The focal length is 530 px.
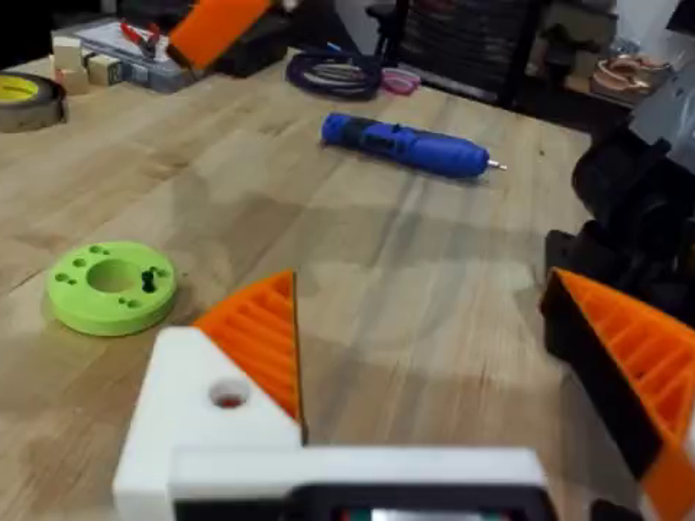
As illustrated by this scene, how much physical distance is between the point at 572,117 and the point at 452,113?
2.592ft

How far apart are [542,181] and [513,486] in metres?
0.67

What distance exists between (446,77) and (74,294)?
1.61m

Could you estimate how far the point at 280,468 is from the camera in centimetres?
10.3

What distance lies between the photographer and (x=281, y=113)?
0.72 m

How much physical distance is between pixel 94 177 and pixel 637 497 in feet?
1.67

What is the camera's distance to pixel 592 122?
1.50 meters

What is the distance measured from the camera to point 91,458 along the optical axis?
0.911 feet

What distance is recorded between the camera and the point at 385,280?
1.538ft

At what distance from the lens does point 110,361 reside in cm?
33.1

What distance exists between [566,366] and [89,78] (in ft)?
2.13

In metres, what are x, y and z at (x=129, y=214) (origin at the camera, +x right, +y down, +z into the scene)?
(-0.197, -0.041, 0.461)

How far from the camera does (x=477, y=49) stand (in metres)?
1.66

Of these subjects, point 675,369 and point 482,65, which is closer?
point 675,369

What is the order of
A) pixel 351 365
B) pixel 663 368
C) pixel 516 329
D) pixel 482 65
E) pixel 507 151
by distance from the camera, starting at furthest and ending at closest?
pixel 482 65, pixel 507 151, pixel 516 329, pixel 351 365, pixel 663 368

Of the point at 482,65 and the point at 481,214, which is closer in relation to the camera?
the point at 481,214

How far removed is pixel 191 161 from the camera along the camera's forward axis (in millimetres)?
562

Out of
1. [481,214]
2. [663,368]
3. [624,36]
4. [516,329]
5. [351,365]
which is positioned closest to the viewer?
[663,368]

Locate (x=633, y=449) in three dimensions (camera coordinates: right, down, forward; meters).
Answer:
(0.080, 0.054, 0.156)

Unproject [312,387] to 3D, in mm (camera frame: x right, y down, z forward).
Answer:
(-24, 86, 354)

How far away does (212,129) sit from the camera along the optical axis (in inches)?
24.95

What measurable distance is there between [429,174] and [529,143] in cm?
24.5

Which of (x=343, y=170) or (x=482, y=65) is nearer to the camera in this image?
(x=343, y=170)
